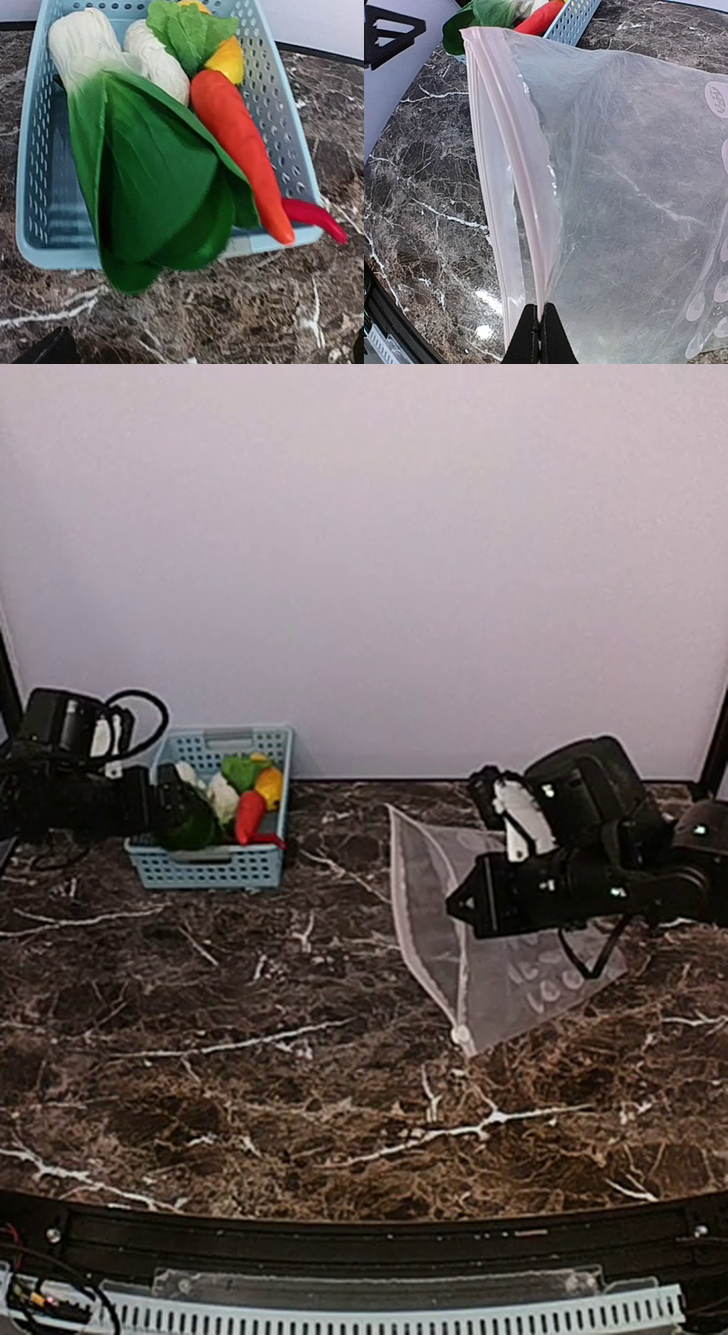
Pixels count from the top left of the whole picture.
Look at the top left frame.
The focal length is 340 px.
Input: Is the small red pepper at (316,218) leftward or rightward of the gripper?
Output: right
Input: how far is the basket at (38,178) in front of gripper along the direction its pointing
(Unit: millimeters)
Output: 133
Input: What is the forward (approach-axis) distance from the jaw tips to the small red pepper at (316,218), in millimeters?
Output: 131
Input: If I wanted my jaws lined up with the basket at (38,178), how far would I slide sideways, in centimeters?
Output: 12.6 left
